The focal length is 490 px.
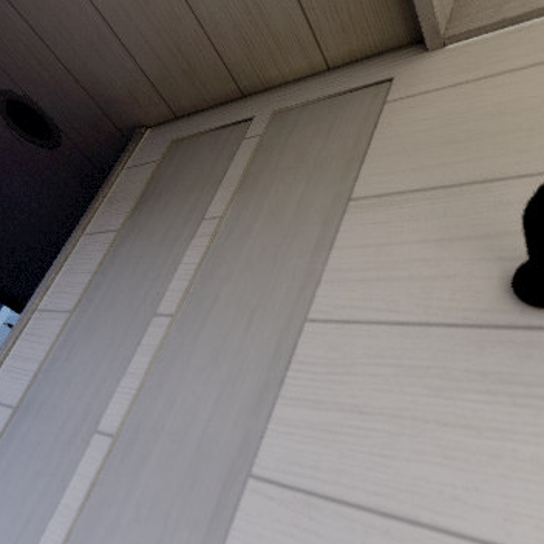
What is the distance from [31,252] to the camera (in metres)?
2.40

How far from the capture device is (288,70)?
1.10m

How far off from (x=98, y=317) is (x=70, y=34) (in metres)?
0.71

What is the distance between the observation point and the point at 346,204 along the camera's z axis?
795 mm

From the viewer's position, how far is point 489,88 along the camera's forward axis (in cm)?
79

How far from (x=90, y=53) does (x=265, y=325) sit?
91cm

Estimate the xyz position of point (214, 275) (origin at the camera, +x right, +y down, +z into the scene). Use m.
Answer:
(-0.10, 0.01, 0.85)

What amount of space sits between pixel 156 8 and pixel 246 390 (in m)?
0.85

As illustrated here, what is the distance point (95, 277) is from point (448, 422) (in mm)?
803

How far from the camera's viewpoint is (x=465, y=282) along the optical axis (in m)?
0.60

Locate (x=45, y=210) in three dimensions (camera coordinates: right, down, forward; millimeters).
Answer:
(-921, -239, 1988)

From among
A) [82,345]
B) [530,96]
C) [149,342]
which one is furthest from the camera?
[82,345]

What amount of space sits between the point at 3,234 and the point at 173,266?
179 cm

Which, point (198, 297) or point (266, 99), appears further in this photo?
point (266, 99)

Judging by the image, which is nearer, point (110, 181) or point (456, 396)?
point (456, 396)

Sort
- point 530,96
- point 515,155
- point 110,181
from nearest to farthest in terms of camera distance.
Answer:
point 515,155, point 530,96, point 110,181

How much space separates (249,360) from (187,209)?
0.45 m

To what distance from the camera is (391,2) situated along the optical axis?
93cm

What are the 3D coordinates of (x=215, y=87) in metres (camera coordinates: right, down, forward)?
(-0.14, -0.42, 1.20)

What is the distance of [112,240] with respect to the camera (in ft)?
3.62

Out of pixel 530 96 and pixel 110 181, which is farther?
pixel 110 181

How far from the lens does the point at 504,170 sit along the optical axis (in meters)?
0.68

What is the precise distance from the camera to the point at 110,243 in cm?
110
